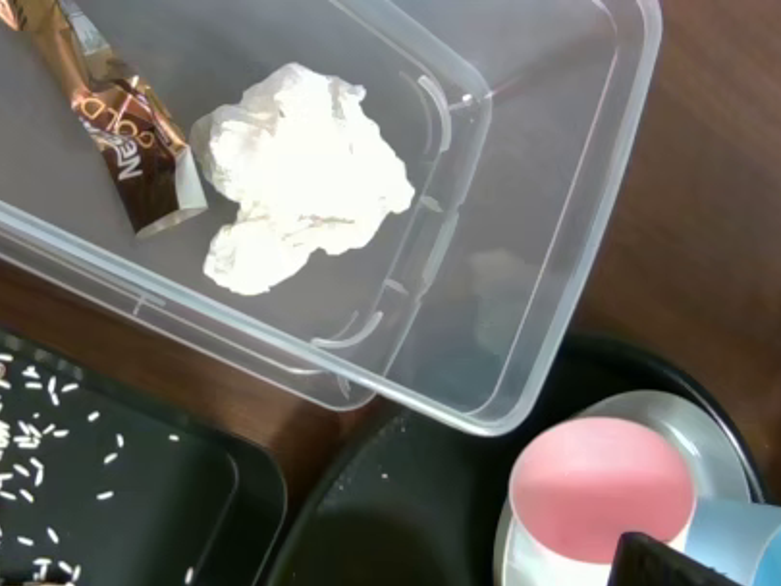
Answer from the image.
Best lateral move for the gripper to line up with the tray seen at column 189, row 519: left.
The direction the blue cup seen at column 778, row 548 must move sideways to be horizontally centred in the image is left.
